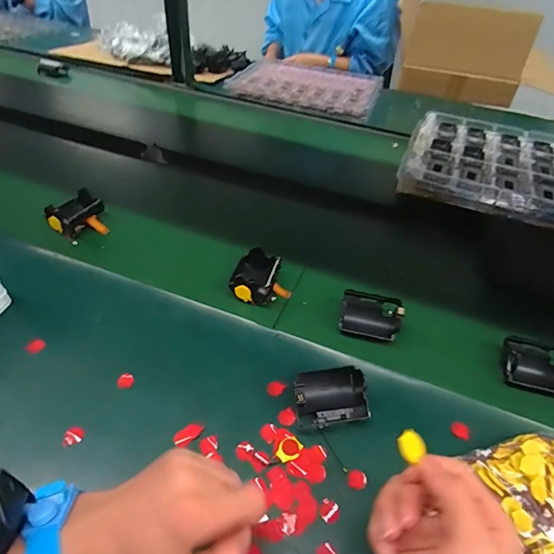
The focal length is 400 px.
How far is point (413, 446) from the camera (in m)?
0.28
